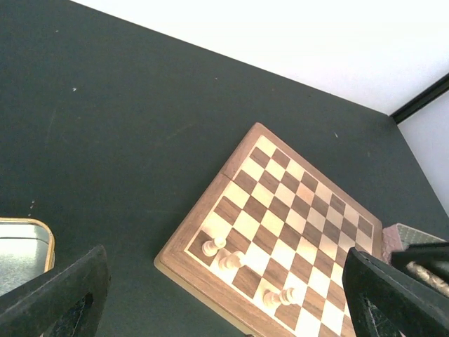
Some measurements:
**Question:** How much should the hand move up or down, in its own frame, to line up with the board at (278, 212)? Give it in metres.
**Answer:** The up/down offset of the board at (278, 212) from the tool axis, in the gripper frame, is 0.145 metres down.

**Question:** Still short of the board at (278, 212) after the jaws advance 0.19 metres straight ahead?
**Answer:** yes

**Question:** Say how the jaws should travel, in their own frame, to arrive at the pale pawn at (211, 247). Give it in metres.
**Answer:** The gripper should go 0.018 metres left, 0.126 metres down and 0.154 metres forward.

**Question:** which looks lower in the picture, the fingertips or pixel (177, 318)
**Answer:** In the picture, pixel (177, 318) appears lower than the fingertips.

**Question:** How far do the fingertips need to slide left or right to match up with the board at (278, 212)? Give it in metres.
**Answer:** 0.068 metres right or so.

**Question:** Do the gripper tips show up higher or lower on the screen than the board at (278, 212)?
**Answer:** The gripper tips are lower in the frame.

